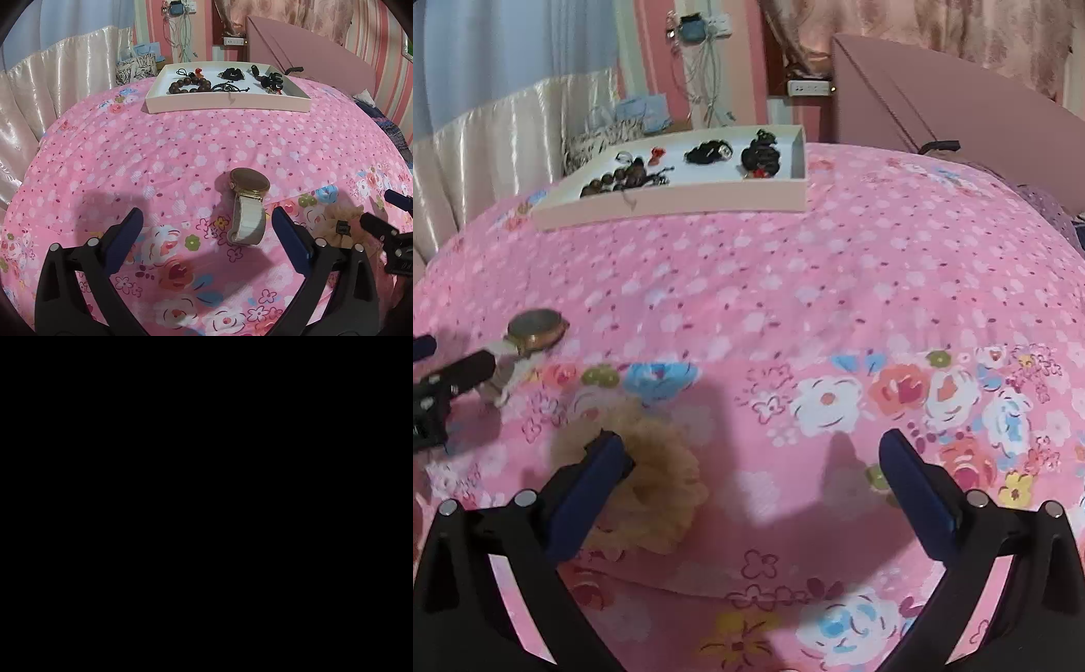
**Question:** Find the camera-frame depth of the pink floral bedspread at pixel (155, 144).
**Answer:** Approx. 21.6 cm

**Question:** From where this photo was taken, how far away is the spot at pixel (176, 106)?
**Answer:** Approx. 26.7 cm

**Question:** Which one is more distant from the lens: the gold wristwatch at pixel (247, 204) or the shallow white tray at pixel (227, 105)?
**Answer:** The shallow white tray

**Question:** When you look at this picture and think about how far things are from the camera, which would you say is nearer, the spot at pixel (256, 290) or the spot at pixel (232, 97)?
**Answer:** The spot at pixel (256, 290)

